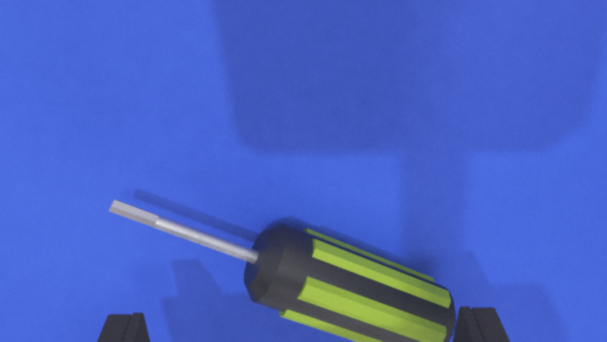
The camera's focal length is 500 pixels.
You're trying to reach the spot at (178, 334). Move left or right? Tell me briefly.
Easy: left.
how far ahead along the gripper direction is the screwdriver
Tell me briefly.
About 12 millimeters, forward only.
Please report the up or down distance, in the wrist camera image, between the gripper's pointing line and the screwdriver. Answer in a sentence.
Move 4 millimeters up.
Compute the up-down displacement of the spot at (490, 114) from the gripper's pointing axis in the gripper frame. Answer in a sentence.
It's 36 millimeters up.
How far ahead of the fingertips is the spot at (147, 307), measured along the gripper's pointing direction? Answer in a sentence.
It's 29 millimeters.
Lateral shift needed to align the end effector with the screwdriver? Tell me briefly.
About 6 millimeters to the right.
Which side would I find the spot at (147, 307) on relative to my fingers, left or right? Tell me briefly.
Left, I think.
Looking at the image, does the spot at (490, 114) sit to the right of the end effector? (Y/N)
Y.
